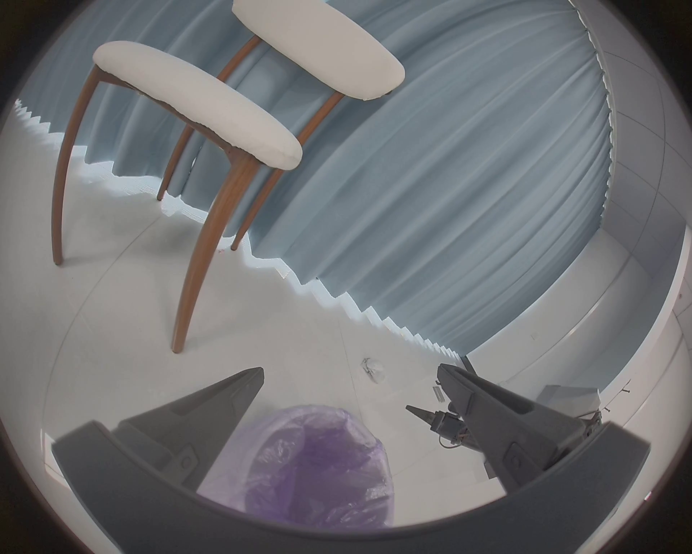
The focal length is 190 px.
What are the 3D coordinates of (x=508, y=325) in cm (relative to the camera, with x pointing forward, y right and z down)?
(191.1, 210.6, 62.8)

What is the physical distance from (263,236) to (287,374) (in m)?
0.462

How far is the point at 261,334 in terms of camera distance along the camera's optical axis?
504 mm

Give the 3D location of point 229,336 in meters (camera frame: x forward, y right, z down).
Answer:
(0.423, -0.302, 0.153)

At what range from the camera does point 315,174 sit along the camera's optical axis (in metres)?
0.513

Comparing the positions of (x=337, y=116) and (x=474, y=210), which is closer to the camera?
(x=337, y=116)

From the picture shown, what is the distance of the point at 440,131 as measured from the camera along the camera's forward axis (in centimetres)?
47.7

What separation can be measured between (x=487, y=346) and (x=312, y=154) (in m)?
2.803

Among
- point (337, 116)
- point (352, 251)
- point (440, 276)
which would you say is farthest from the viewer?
point (440, 276)

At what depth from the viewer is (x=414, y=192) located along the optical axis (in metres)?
0.666

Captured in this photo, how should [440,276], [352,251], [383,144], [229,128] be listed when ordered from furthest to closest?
[440,276] > [352,251] > [383,144] > [229,128]

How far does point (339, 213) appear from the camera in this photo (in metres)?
0.652

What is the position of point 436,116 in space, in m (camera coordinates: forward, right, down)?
(0.469, 0.307, -0.546)

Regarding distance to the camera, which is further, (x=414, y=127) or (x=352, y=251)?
(x=352, y=251)

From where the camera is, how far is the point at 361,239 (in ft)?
2.545

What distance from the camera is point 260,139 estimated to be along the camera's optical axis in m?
0.138

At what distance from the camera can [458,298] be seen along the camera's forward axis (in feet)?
3.857

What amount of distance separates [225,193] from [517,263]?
1643 millimetres

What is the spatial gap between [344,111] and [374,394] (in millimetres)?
1005

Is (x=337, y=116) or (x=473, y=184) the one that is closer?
(x=337, y=116)

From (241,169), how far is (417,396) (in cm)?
114.3

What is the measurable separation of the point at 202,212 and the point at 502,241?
1484 mm

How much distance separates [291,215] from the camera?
0.598 meters
